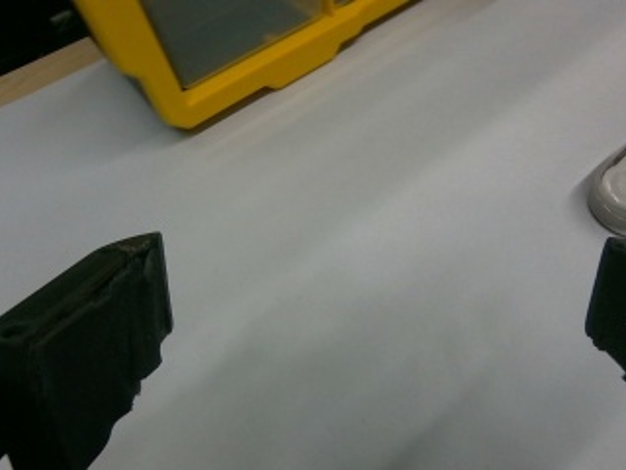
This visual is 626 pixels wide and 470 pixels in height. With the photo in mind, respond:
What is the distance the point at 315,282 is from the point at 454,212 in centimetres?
8.0

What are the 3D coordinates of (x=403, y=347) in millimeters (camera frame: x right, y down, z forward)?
(39, 48, 180)

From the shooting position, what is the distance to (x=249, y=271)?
0.217 m

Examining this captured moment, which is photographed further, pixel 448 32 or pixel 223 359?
pixel 448 32

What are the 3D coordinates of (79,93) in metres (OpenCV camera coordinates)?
(-0.179, -0.109, 0.336)

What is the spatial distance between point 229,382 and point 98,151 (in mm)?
193

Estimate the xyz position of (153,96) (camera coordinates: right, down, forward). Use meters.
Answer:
(-0.093, -0.081, 0.255)

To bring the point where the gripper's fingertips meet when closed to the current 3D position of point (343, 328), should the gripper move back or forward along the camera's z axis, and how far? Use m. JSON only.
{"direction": "forward", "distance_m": 0.078}

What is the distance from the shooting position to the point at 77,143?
300 mm

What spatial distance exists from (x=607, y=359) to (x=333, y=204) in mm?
144

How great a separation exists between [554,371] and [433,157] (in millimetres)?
128

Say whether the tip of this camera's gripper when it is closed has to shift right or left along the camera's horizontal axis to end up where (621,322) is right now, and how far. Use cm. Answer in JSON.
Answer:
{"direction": "right", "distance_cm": 4.3}

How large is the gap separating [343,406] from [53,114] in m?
0.301

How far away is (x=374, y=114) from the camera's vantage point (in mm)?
269

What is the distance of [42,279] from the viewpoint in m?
0.237

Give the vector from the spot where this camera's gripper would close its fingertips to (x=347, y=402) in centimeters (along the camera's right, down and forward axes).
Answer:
(-0.2, 6.0, 5.9)

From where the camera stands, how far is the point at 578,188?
211 millimetres

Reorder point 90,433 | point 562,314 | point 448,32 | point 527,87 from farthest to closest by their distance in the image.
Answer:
point 448,32 > point 527,87 > point 562,314 > point 90,433

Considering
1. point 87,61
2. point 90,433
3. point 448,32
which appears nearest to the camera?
point 90,433

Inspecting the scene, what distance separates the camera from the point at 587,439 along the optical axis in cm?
14.9

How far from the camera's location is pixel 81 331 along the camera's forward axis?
0.064 meters

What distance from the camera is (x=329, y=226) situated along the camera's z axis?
224 millimetres

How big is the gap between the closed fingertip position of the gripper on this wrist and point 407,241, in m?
0.102

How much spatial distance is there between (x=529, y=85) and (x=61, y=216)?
11.79 inches

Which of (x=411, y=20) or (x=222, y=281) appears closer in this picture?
(x=222, y=281)

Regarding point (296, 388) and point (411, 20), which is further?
point (411, 20)

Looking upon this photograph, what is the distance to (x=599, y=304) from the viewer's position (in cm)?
8.3
